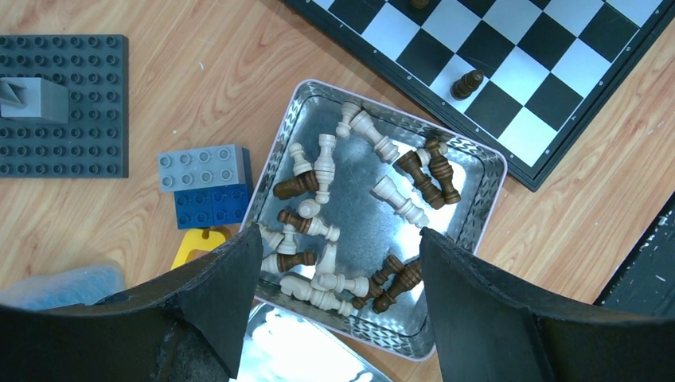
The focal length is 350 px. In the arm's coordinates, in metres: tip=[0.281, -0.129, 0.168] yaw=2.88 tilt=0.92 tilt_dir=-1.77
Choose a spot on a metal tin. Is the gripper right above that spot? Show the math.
Metal tin: pixel (376, 235)
Spot straight below the gripper: (353, 219)
Offset right in the picture ≈ 0.020 m
Offset up in the picture ≈ -0.014 m
Picture right, in the arm's axes = (cos(yaw), sin(yaw)) = (cos(2.88), sin(2.88)) = (-0.966, 0.259)
Picture up, in the arm's axes = (-sin(yaw), cos(yaw)) = (-0.259, -0.966)
Move = offset right × picture right + offset up × picture up = 0.020 × (-0.966, 0.259) + (-0.014) × (-0.259, -0.966) = (-0.016, 0.019) m
New position = tip + move = (0.281, -0.129) + (-0.016, 0.019) = (0.265, -0.110) m
Length of the move = √((-0.016)² + 0.019²) = 0.025 m
Lined up (within 0.02 m)? 0.025 ≥ 0.02, so no
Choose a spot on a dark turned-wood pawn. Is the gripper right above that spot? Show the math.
Dark turned-wood pawn: pixel (432, 195)
Spot straight below the gripper: (353, 219)
Offset right in the picture ≈ 0.066 m
Offset up in the picture ≈ 0.021 m
Picture right, in the arm's axes = (cos(yaw), sin(yaw)) = (cos(2.88), sin(2.88)) = (-0.966, 0.259)
Picture up, in the arm's axes = (-sin(yaw), cos(yaw)) = (-0.259, -0.966)
Move = offset right × picture right + offset up × picture up = 0.066 × (-0.966, 0.259) + 0.021 × (-0.259, -0.966) = (-0.069, -0.003) m
New position = tip + move = (0.281, -0.129) + (-0.069, -0.003) = (0.212, -0.132) m
Length of the move = √((-0.069)² + (-0.003)²) = 0.069 m
Lined up (within 0.02 m)? 0.069 ≥ 0.02, so no
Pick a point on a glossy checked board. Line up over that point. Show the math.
Glossy checked board: pixel (556, 49)
Spot straight below the gripper: (353, 219)
Offset right in the picture ≈ 0.166 m
Offset up in the picture ≈ 0.143 m
Picture right, in the arm's axes = (cos(yaw), sin(yaw)) = (cos(2.88), sin(2.88)) = (-0.966, 0.259)
Picture up, in the arm's axes = (-sin(yaw), cos(yaw)) = (-0.259, -0.966)
Move = offset right × picture right + offset up × picture up = 0.166 × (-0.966, 0.259) + 0.143 × (-0.259, -0.966) = (-0.197, -0.095) m
New position = tip + move = (0.281, -0.129) + (-0.197, -0.095) = (0.084, -0.224) m
Length of the move = √((-0.197)² + (-0.095)²) = 0.219 m
Lined up before moving (within 0.02 m)? 0.219 ≥ 0.02, so no
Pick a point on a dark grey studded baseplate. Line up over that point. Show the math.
Dark grey studded baseplate: pixel (78, 149)
Spot straight below the gripper: (353, 219)
Offset right in the picture ≈ -0.246 m
Offset up in the picture ≈ 0.057 m
Picture right, in the arm's axes = (cos(yaw), sin(yaw)) = (cos(2.88), sin(2.88)) = (-0.966, 0.259)
Picture up, in the arm's axes = (-sin(yaw), cos(yaw)) = (-0.259, -0.966)
Move = offset right × picture right + offset up × picture up = -0.246 × (-0.966, 0.259) + 0.057 × (-0.259, -0.966) = (0.223, -0.119) m
New position = tip + move = (0.281, -0.129) + (0.223, -0.119) = (0.504, -0.248) m
Length of the move = √(0.223² + (-0.119)²) = 0.253 m
Lined up before moving (within 0.02 m)? 0.253 ≥ 0.02, so no
